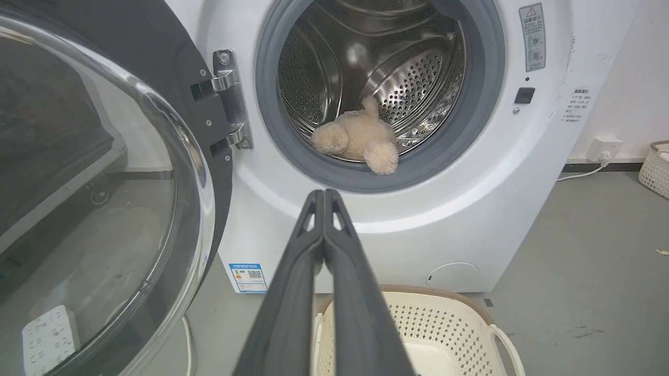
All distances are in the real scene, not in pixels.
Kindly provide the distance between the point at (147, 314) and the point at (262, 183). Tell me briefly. That's roughly 238 millimetres.
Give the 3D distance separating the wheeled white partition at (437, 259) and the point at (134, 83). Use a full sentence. I can't tell, because I don't see any wheeled white partition.
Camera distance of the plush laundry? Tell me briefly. Around 500 millimetres.
